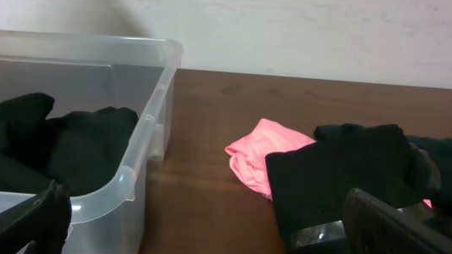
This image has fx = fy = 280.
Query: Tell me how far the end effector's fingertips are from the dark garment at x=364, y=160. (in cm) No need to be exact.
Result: 20
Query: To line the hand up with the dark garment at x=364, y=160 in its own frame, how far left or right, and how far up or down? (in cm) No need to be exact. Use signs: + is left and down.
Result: (-14, 7)
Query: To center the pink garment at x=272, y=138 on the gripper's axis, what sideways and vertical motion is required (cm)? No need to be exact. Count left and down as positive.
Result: (-8, 11)
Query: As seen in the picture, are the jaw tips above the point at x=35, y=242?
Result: yes
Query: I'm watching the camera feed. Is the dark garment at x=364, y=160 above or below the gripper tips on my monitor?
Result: above
